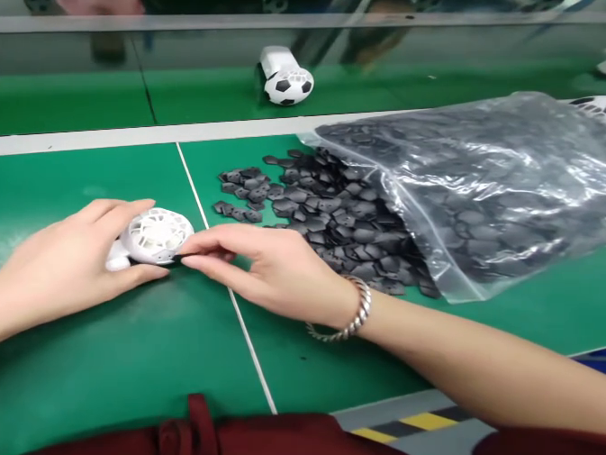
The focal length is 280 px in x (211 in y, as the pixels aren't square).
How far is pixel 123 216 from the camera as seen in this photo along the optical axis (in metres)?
0.171

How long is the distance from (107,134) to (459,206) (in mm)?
381

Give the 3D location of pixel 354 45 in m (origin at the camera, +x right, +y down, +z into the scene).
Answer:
(0.374, -1.676, 2.114)

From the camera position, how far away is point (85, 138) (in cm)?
25.6

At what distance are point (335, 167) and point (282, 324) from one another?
8.92 inches

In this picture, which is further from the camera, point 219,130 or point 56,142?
point 219,130

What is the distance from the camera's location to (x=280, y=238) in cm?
20.0

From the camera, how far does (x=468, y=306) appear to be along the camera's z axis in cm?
35.0

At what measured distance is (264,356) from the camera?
254mm

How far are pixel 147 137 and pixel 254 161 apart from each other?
140 mm

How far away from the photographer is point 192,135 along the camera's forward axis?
32.2cm

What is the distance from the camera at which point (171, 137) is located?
1.010 ft

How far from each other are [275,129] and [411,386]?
1.130 feet

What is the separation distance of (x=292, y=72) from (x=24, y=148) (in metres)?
0.375

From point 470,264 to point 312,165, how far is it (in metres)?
0.182

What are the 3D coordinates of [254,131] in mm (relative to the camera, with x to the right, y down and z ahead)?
(-52, -160, 352)

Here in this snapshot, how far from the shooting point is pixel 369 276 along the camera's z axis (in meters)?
0.328

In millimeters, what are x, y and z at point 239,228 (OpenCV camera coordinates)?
(-39, 2, 193)

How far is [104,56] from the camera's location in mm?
1134
